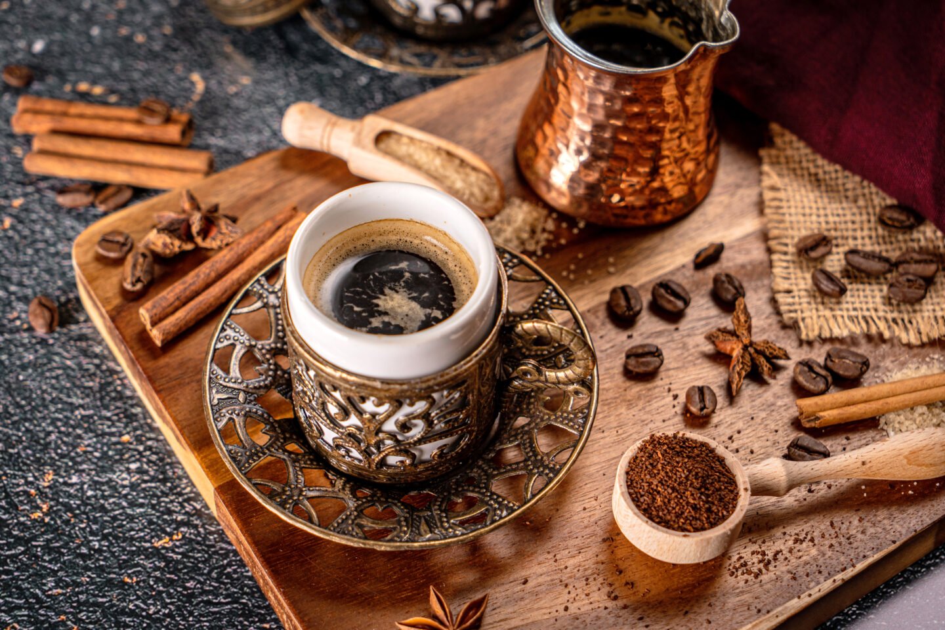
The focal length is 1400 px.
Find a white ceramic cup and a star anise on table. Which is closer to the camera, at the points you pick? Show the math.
White ceramic cup: at (393, 346), depth ≈ 36.4 cm
Star anise on table: at (191, 229), depth ≈ 46.7 cm
Comparison: 36.4 < 46.7
Answer: white ceramic cup
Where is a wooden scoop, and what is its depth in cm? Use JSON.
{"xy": [371, 156], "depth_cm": 48.2}
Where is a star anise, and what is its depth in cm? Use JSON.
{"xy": [745, 348], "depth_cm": 44.5}
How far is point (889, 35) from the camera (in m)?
0.49
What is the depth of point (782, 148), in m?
0.51
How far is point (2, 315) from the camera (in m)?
0.50
